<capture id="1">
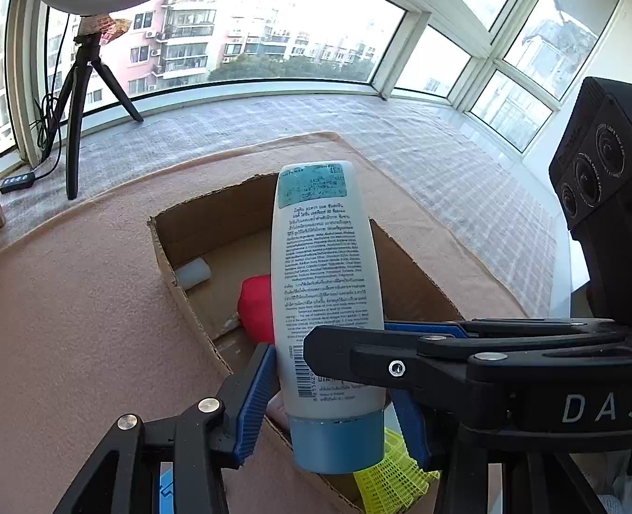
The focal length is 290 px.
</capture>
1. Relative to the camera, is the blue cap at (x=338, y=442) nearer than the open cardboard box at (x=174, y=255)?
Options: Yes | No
Yes
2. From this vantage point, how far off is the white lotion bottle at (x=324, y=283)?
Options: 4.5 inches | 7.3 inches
4.5 inches
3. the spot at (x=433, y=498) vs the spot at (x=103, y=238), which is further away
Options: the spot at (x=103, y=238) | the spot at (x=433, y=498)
the spot at (x=103, y=238)
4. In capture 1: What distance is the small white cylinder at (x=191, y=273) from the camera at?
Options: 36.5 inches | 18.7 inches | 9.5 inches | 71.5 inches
9.5 inches
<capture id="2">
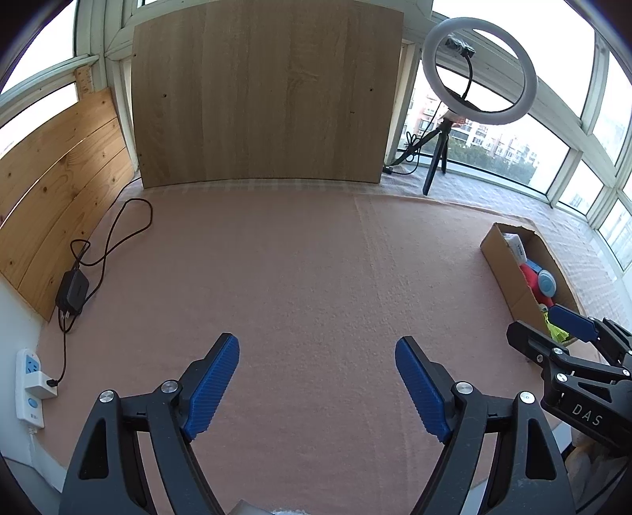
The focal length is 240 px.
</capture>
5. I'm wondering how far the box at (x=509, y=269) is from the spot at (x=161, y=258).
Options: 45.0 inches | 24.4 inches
24.4 inches
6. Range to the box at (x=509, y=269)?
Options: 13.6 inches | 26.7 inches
13.6 inches
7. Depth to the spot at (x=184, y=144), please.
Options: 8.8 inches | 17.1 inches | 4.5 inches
17.1 inches
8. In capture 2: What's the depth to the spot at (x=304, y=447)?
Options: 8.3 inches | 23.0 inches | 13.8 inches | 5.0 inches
8.3 inches
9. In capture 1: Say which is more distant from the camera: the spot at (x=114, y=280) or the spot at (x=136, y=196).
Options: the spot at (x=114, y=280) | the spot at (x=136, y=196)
the spot at (x=136, y=196)
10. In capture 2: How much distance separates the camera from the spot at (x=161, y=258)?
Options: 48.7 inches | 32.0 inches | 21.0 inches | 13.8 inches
13.8 inches
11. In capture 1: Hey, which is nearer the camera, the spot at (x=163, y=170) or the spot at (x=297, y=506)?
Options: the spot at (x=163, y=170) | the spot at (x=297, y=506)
the spot at (x=297, y=506)
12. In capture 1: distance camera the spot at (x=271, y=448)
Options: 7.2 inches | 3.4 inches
7.2 inches
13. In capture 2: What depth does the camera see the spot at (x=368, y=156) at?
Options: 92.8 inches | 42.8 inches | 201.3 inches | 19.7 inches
19.7 inches
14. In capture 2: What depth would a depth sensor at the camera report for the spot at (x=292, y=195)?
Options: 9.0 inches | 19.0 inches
19.0 inches
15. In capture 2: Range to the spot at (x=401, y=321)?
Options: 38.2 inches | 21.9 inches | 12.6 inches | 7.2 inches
12.6 inches
